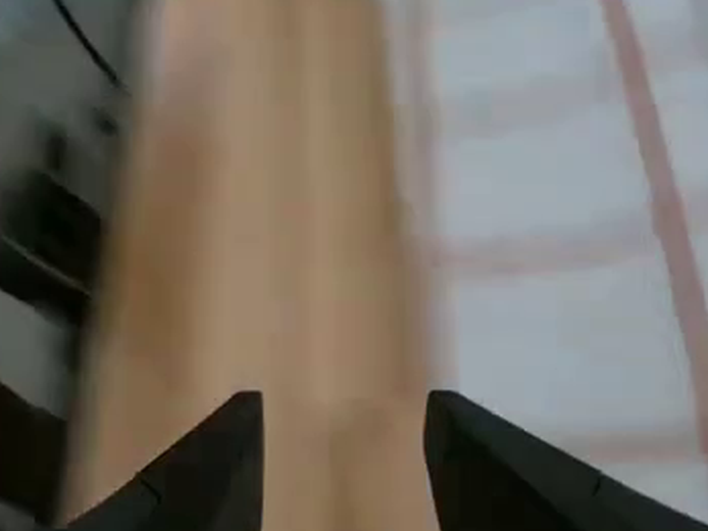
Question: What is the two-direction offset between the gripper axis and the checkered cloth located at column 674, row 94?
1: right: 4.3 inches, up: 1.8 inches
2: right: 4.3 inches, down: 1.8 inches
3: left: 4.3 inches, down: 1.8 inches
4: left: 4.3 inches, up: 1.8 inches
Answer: 1

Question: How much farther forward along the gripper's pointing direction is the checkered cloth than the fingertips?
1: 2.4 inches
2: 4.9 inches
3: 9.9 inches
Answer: 2

